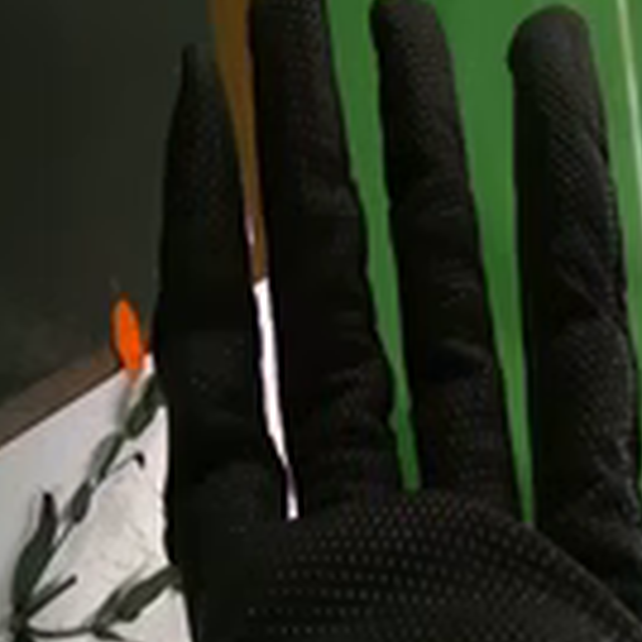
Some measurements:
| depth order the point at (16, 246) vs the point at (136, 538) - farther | the point at (136, 538) |
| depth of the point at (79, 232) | 221 mm |
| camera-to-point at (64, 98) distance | 225 mm |
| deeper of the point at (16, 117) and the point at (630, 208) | the point at (630, 208) |
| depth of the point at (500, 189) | 1249 mm |
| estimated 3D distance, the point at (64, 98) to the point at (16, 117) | 25 mm |
